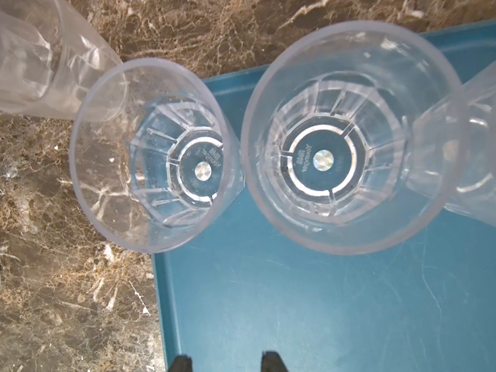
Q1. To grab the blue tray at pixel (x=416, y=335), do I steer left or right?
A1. right

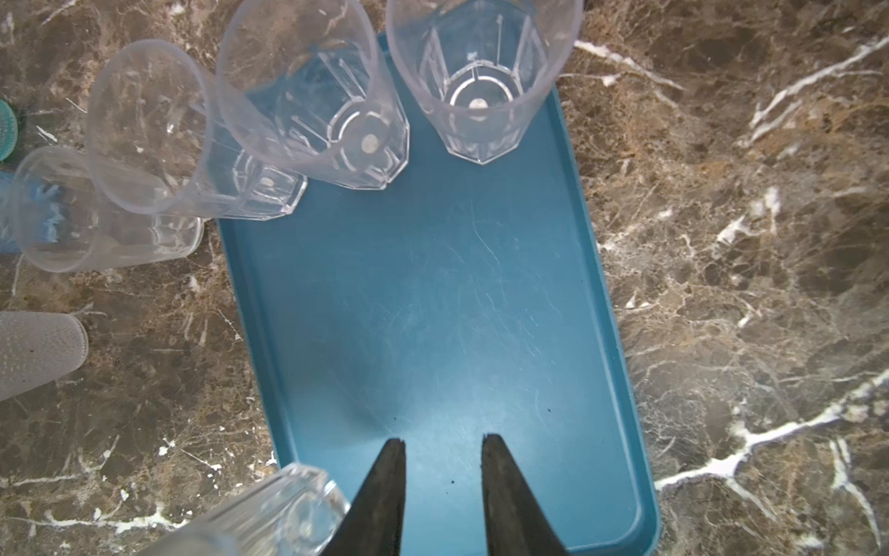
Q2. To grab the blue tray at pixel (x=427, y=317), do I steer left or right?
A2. left

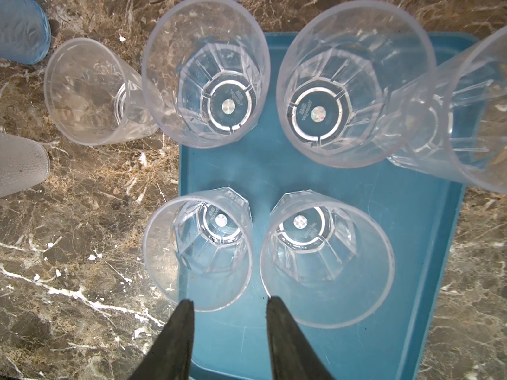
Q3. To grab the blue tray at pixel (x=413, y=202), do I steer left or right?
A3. right

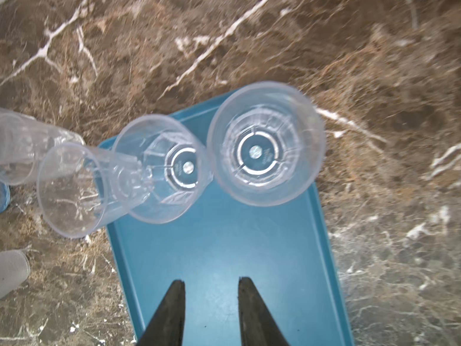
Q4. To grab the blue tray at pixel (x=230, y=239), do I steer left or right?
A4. right

